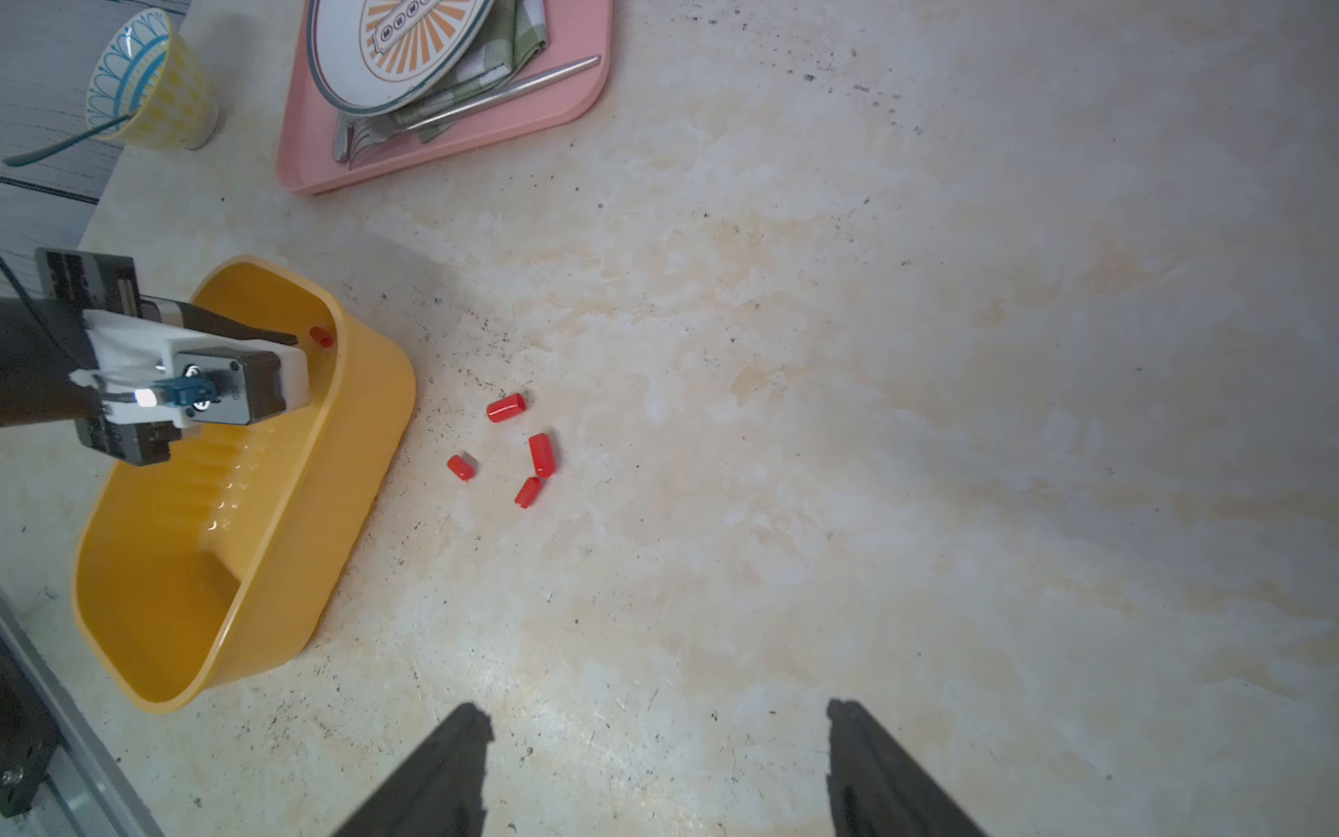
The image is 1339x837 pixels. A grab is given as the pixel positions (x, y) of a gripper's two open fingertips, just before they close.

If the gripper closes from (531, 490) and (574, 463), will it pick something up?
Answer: No

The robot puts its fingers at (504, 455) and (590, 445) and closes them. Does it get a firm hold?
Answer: Yes

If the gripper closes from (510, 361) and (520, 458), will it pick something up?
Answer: Yes

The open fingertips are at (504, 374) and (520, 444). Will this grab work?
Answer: Yes

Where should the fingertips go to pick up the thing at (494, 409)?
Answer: [[505, 385], [516, 434]]

